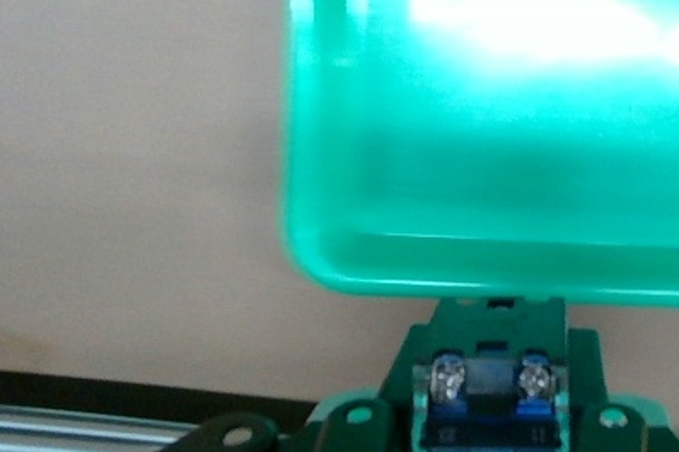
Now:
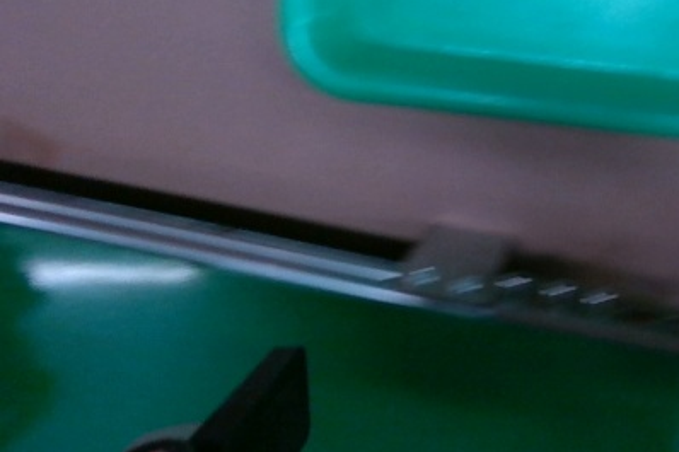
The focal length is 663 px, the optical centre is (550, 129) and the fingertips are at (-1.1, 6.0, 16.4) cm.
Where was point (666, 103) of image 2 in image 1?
[637, 275]
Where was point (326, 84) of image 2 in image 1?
[330, 281]
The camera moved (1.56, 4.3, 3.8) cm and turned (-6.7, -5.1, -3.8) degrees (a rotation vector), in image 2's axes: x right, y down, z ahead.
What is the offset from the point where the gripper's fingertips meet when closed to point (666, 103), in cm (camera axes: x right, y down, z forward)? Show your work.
Same point in image 1: (637, 275)
Lens distortion: small
Without the rotation = (637, 275) rotated by (6.7, 5.1, 3.8) degrees = (688, 204)
Shift in y = 204 - 103 = 101 px
Pixels from centre = 204 - 129 = 75 px
Depth = (focal length * move down - pixels from centre * move ahead) / shift = (663 * 4.3 - 75 * 3.8) / 101 = (2850.9 - 285) / 101 = 2565.9 / 101 = 25.4 cm
Right of the camera = (x - centre x) * depth / focal length = (666 - 550) * 25.4 / 663 = 4.4 cm
Down from the camera = (y - centre y) * depth / focal length = (103 - 129) * 25.4 / 663 = -1.0 cm
Offset = (right, down, depth) - fingertips = (4.4, -1.0, 25.4) - (-1.1, 6.0, 16.4) = (5.5, -7.0, 9.0) cm
Between the fingers? no
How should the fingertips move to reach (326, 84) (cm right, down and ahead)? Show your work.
Same point in image 1: (330, 281)
Lens distortion: small
Without the rotation = (330, 281) rotated by (6.7, 5.1, 3.8) degrees = (391, 186)
Shift in y = 186 - 84 = 102 px
Pixels from centre = 186 - 129 = 57 px
Depth = (focal length * move down - pixels from centre * move ahead) / shift = (663 * 4.3 - 57 * 3.8) / 102 = (2850.9 - 216.6) / 102 = 2634.3 / 102 = 25.8 cm
Right of the camera = (x - centre x) * depth / focal length = (326 - 550) * 25.8 / 663 = -8.7 cm
Down from the camera = (y - centre y) * depth / focal length = (84 - 129) * 25.8 / 663 = -1.8 cm
Offset = (right, down, depth) - fingertips = (-8.7, -1.8, 25.8) - (-1.1, 6.0, 16.4) = (-7.6, -7.8, 9.4) cm
Between the fingers? no
